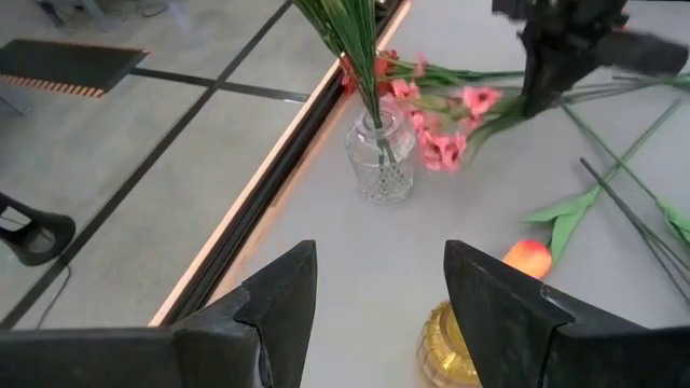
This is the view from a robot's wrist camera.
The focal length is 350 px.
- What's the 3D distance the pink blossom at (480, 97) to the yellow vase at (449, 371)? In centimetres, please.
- 28.1 centimetres
